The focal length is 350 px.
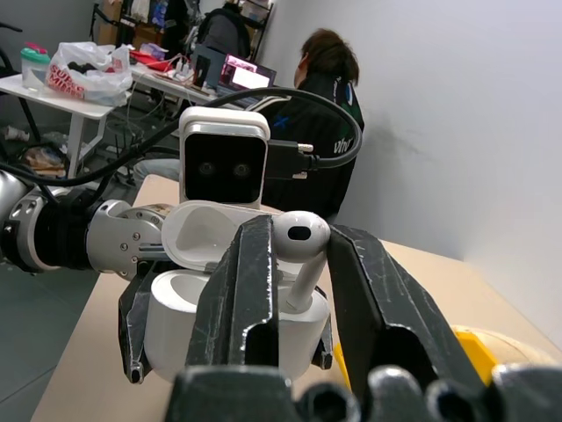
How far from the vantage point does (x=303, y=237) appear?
9.7cm

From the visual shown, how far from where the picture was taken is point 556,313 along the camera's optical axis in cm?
62.0

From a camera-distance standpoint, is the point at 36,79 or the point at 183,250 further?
the point at 36,79

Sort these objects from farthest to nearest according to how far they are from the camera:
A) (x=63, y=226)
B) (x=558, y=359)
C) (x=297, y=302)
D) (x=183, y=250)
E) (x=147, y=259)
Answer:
(x=558, y=359)
(x=63, y=226)
(x=147, y=259)
(x=183, y=250)
(x=297, y=302)

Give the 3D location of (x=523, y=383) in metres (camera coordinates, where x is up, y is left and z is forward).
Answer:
(-0.023, -0.033, 0.045)

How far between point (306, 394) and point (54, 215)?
28.2cm

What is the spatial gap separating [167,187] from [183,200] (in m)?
0.483

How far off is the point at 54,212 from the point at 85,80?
125.3 centimetres

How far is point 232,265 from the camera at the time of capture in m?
0.071

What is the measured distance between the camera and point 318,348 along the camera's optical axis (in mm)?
131

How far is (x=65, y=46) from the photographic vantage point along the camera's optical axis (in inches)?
49.69

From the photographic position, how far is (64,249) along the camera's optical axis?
0.267 m

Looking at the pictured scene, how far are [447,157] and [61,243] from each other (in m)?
0.947

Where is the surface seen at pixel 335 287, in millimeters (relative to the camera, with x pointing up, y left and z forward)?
(-20, -15, 89)

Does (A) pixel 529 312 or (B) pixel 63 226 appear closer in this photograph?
(B) pixel 63 226

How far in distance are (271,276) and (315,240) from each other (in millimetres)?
33

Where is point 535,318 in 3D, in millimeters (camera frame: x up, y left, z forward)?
(-209, -493, 651)

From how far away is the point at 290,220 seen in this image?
98mm

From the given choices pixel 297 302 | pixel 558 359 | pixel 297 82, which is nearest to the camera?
pixel 297 302

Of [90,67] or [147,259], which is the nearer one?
[147,259]

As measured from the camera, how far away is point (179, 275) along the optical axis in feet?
0.426

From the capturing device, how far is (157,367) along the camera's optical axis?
0.363 feet

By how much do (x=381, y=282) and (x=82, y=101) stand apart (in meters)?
1.555
